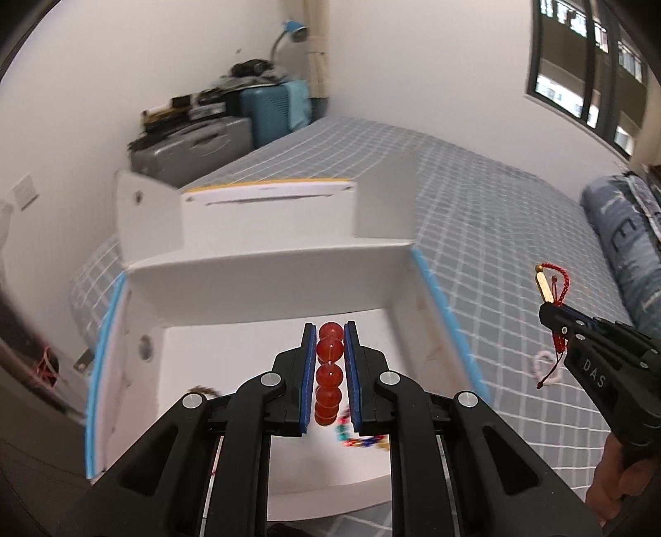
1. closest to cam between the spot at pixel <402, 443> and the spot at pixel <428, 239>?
the spot at pixel <402, 443>
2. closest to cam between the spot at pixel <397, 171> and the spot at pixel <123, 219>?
the spot at pixel <123, 219>
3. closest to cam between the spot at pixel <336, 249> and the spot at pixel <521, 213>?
the spot at pixel <336, 249>
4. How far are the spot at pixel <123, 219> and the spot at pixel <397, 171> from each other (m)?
approx. 0.349 m
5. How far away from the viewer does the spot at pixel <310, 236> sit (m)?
approx. 0.475 m
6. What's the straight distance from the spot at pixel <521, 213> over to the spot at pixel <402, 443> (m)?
approx. 0.950 m
